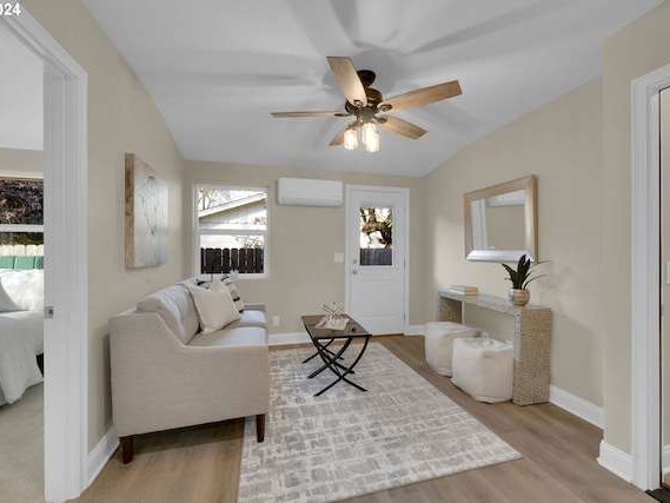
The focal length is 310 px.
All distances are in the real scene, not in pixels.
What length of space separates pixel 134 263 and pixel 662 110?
10.9 ft

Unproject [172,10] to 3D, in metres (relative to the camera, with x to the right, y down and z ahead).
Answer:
(-0.87, -1.29, 1.67)

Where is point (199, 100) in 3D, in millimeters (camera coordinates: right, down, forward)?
(-1149, -1284, 2654)

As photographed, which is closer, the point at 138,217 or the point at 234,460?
the point at 234,460

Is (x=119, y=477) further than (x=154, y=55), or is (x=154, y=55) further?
(x=154, y=55)

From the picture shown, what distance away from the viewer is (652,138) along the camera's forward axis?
147 cm

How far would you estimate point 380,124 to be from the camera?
223 centimetres

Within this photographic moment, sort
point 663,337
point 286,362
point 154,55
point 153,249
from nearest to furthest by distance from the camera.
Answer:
point 663,337 → point 154,55 → point 153,249 → point 286,362

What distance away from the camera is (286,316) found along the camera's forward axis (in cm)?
400

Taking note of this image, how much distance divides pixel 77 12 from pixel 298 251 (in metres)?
2.87

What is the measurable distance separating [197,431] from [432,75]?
9.80 feet

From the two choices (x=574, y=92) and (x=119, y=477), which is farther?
(x=574, y=92)

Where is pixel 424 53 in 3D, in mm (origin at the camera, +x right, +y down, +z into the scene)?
(590, -1296, 1995)

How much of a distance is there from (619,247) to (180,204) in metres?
3.93

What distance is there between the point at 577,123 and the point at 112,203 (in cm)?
325

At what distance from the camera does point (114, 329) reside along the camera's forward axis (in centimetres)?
170

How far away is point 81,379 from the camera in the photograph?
1.55 metres

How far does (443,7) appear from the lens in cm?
163

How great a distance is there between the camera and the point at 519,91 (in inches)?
94.9

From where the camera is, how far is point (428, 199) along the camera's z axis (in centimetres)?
433

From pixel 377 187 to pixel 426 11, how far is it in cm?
263

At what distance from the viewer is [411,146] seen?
3601 mm

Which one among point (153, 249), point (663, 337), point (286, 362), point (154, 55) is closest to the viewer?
point (663, 337)
